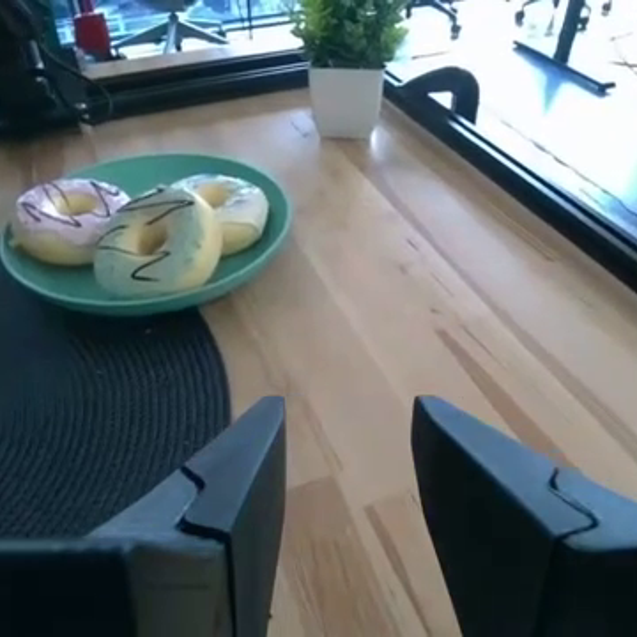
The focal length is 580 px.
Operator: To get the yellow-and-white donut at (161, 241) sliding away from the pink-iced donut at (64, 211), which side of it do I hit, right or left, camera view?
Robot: left
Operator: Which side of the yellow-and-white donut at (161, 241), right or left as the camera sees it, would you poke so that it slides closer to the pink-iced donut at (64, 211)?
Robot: right
